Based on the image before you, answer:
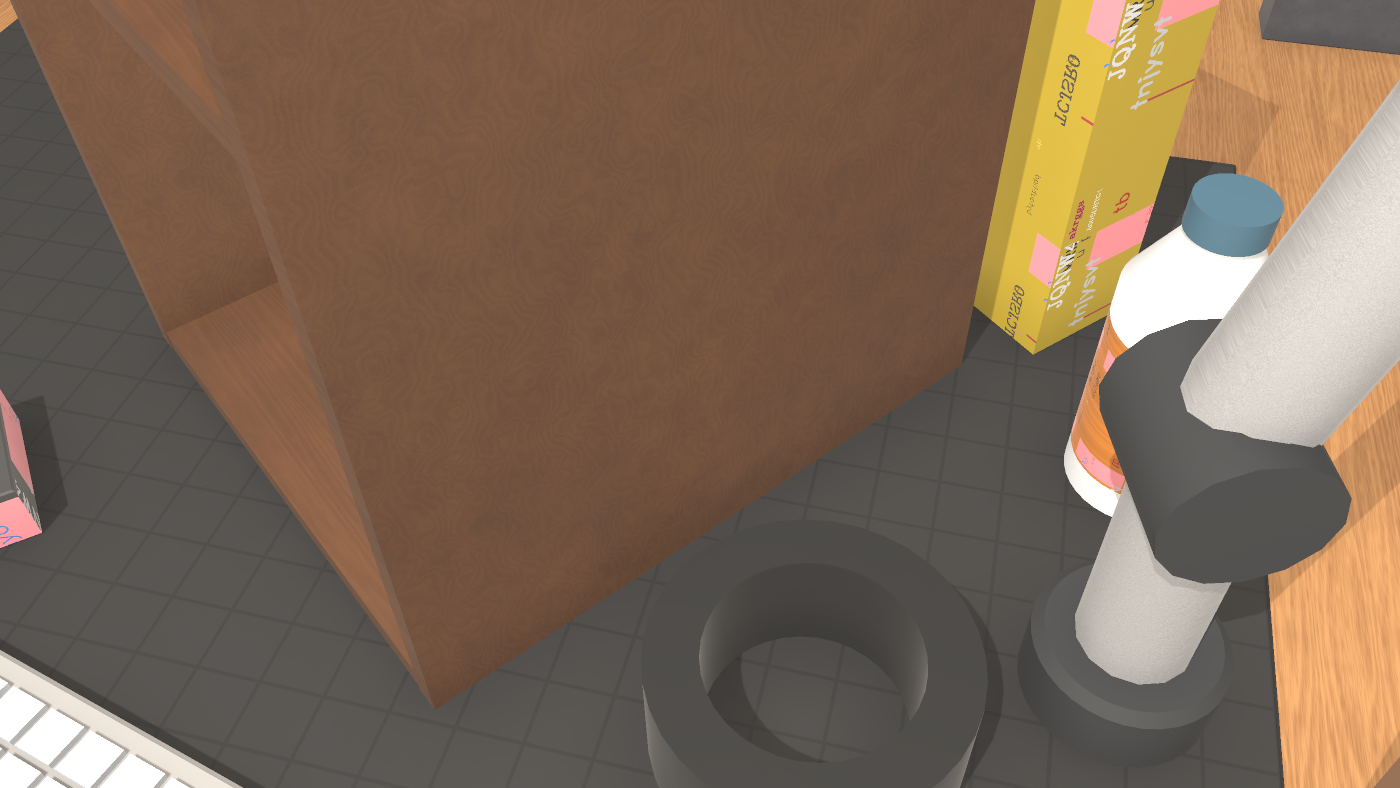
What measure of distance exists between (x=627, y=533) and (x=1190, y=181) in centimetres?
39.1

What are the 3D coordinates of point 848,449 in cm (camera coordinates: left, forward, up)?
(-6.5, 53.3, -2.4)

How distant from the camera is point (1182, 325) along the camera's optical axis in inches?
14.03

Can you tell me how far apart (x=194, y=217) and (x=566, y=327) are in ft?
0.861

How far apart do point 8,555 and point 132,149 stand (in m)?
0.175

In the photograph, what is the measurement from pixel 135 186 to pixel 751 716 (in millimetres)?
340

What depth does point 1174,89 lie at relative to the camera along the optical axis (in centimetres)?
49.6

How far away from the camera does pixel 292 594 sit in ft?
1.587

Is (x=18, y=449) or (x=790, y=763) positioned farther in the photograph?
(x=18, y=449)

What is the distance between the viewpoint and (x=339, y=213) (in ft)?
0.967

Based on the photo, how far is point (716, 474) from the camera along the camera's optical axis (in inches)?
18.93

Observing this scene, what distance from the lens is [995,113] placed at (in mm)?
460

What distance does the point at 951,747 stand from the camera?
1.259ft

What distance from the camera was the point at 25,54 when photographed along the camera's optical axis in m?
0.765

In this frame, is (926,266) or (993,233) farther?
(993,233)

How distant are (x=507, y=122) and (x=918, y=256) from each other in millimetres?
220

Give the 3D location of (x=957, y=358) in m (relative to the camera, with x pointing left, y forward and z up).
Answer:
(-0.118, 0.560, 0.016)

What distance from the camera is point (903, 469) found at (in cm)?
52.4

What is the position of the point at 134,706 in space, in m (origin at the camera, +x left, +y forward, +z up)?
(0.209, 0.451, -0.115)

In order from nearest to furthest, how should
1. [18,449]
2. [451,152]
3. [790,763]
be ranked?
[451,152]
[790,763]
[18,449]

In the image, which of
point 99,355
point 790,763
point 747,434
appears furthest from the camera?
point 99,355

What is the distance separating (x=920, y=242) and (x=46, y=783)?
36.8 centimetres
